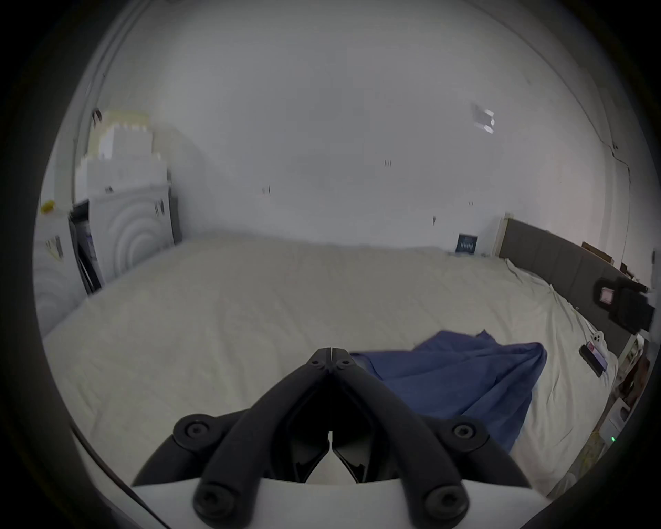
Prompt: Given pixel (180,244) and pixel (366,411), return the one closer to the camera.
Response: pixel (366,411)

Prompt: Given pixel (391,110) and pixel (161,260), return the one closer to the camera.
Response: pixel (161,260)

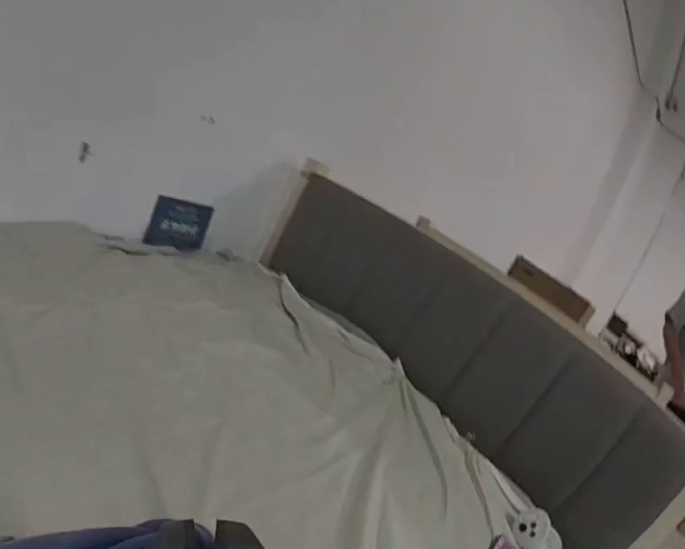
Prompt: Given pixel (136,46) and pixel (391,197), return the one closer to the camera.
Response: pixel (136,46)

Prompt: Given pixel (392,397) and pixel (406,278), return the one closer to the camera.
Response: pixel (392,397)

